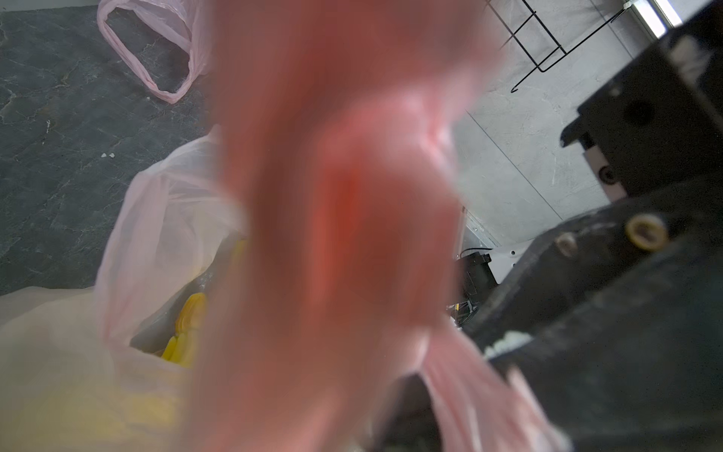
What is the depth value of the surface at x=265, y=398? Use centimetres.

About 6.8 cm.

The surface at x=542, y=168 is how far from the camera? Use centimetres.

The camera is 62.3 cm from the surface at x=542, y=168.

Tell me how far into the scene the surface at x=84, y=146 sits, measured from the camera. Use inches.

I'd estimate 11.8 in.

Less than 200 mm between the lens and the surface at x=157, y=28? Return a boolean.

False

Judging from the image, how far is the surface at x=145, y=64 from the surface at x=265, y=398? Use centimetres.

Just about 51.3 cm.

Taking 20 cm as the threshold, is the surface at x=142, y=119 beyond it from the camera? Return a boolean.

True

